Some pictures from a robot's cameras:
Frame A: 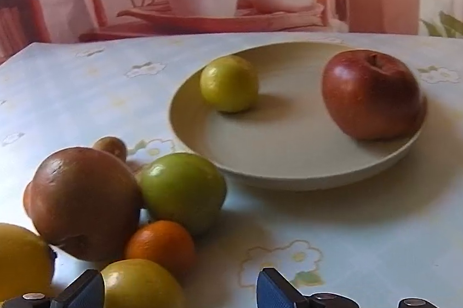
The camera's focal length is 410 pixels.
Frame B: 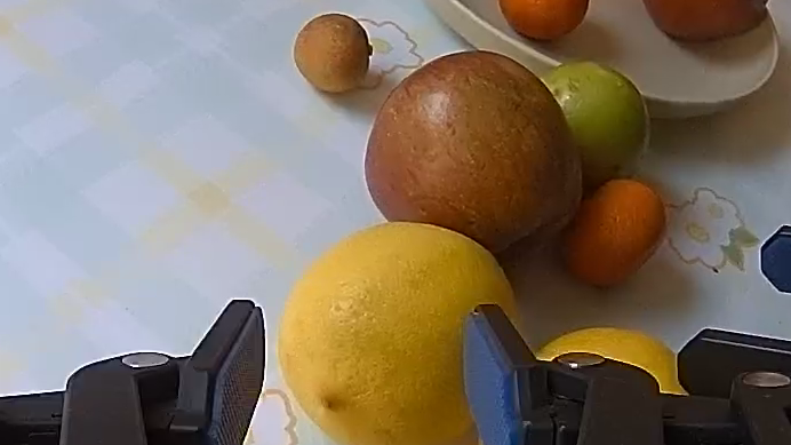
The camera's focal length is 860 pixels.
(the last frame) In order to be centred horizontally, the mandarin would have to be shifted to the left.
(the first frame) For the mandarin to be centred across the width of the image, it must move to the right.
